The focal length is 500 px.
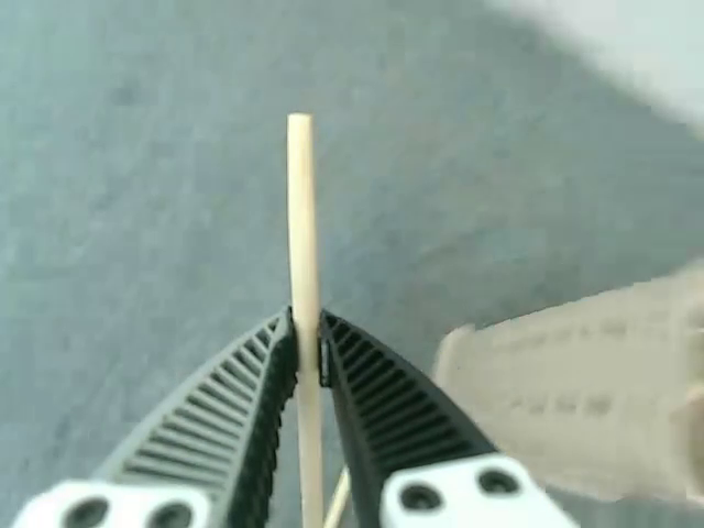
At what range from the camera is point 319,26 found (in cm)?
34.4

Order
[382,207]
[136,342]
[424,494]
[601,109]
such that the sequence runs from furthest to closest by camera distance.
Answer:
[601,109], [382,207], [136,342], [424,494]

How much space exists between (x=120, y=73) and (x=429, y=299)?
22.8cm

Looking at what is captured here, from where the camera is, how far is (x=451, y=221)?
1.073 ft

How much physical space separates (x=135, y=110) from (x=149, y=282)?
0.339ft

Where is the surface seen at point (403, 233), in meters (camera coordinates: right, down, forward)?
(0.033, -0.021, 0.314)

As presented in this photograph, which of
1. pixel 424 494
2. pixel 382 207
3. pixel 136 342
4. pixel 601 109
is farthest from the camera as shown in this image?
pixel 601 109

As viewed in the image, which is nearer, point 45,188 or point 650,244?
point 45,188

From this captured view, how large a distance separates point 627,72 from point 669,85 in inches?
1.40

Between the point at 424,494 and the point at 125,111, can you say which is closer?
the point at 424,494

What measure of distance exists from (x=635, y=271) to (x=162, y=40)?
0.355m

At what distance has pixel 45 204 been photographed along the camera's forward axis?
10.25 inches

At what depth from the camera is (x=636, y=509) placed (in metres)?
0.307

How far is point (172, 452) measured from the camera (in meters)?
0.085

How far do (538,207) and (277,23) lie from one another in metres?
0.219

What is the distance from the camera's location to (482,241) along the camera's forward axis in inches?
12.96

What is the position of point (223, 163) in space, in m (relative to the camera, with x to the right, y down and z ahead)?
(-0.075, -0.061, 0.294)

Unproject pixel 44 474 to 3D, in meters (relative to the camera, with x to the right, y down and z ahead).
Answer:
(-0.139, 0.094, 0.225)

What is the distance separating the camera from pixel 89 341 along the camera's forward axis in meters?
0.250

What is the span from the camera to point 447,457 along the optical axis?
8.4 centimetres

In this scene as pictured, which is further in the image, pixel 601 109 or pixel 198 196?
pixel 601 109

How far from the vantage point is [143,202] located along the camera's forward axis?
27.4 cm

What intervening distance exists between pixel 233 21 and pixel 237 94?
0.182 ft
